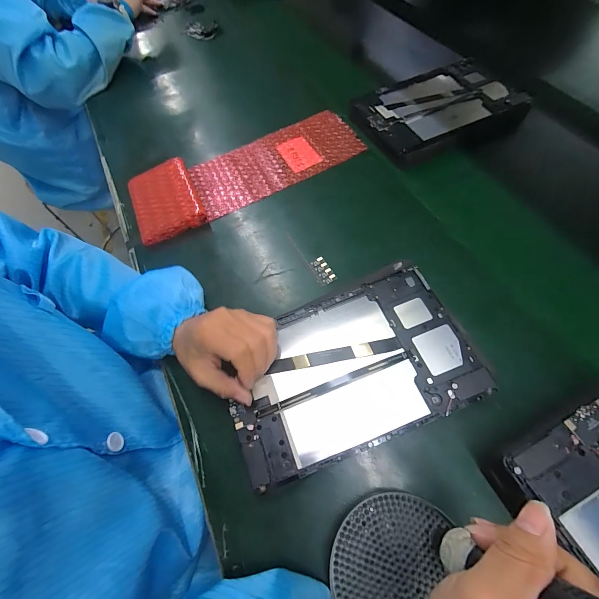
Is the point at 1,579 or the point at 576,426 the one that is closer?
the point at 1,579

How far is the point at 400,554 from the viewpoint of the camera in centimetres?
24.8

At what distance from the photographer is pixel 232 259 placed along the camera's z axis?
0.405 metres

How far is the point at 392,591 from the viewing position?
0.237 meters

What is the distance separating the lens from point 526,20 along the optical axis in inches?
28.12

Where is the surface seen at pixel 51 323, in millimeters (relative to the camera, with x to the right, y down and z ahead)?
(-213, 21, 259)

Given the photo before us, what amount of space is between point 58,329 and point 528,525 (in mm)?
356

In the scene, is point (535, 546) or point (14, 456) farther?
point (14, 456)

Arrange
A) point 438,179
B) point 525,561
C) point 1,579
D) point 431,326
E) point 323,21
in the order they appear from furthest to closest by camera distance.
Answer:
1. point 323,21
2. point 438,179
3. point 431,326
4. point 1,579
5. point 525,561

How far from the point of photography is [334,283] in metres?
0.367

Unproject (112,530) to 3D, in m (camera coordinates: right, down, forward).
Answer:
(-0.150, 0.185, 0.242)

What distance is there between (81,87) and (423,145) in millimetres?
642

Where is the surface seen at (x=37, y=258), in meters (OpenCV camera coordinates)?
(-0.270, -0.043, 0.310)

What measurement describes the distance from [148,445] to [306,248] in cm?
30.0

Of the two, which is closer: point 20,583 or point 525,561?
point 525,561

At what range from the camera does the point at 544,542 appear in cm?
14.6

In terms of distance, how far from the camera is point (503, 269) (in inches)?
14.48

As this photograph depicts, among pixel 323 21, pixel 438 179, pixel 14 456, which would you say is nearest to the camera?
pixel 14 456

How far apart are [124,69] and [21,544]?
0.865m

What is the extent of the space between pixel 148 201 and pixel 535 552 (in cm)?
51.4

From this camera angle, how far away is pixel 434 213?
406 millimetres

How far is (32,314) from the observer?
9.77 inches

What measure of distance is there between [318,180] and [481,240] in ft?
0.769
